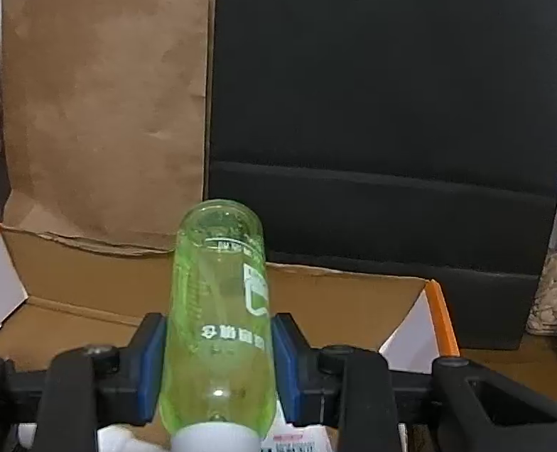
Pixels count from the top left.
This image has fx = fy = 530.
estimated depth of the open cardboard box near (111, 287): 38.5 cm.
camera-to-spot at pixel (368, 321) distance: 36.4 cm.
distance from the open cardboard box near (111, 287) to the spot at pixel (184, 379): 28.3 cm.
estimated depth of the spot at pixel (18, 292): 39.1 cm.
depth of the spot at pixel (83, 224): 44.1 cm.
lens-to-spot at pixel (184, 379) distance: 12.2 cm.
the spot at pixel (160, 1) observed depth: 38.1 cm.
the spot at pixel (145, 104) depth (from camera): 40.4 cm.
